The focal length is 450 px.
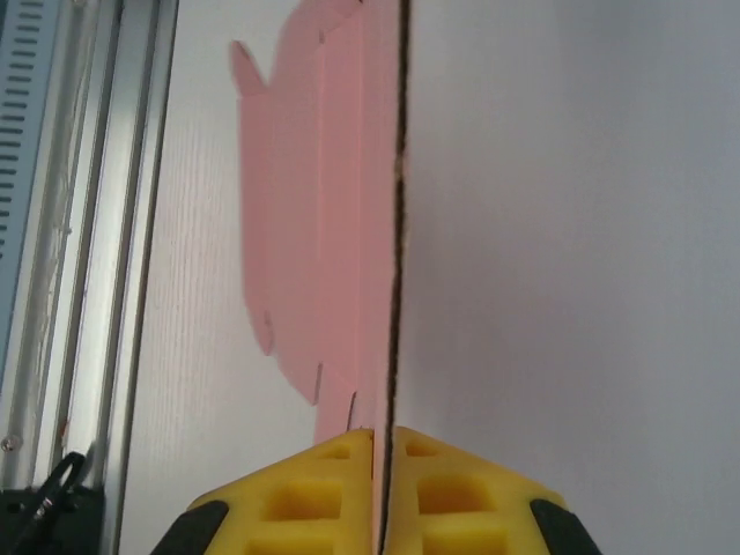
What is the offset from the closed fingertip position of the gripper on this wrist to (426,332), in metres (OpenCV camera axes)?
(0.041, 0.007, 0.260)

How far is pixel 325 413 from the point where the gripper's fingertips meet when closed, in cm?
22.8

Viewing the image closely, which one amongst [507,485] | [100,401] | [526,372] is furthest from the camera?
[526,372]

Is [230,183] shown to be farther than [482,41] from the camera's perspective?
No

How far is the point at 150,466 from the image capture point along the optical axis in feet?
1.021

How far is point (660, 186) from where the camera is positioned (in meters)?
0.394

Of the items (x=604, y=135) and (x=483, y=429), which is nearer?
(x=483, y=429)

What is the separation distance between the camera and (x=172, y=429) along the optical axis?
1.039 feet

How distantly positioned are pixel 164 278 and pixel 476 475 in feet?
1.029

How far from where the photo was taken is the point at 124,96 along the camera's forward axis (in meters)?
0.352

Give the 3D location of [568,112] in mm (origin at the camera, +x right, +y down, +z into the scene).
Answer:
(174, -146, 398)

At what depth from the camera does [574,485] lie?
0.350m

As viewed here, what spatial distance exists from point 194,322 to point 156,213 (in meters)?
0.088

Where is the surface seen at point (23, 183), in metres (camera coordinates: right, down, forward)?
(-0.263, -0.071, 0.337)

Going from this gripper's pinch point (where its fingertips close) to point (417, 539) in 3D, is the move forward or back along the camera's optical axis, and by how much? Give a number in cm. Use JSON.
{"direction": "back", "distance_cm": 3.7}

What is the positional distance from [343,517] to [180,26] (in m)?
0.417

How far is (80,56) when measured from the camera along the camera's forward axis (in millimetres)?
355

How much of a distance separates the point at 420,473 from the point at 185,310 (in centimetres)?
29.6

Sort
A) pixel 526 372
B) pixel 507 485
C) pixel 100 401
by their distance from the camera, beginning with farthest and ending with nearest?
pixel 526 372 → pixel 100 401 → pixel 507 485

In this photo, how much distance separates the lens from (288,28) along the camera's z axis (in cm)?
36.3

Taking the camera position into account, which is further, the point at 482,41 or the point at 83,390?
the point at 482,41

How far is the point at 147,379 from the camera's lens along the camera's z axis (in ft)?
1.050

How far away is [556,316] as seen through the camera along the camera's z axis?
0.369 meters

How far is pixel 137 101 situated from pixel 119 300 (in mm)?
157

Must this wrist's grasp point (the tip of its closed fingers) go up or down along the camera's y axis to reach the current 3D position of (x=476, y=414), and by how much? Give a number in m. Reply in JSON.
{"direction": "down", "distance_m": 0.071}

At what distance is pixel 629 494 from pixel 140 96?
1.627ft

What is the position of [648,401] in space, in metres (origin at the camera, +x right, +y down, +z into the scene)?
(0.225, 0.101, 0.364)
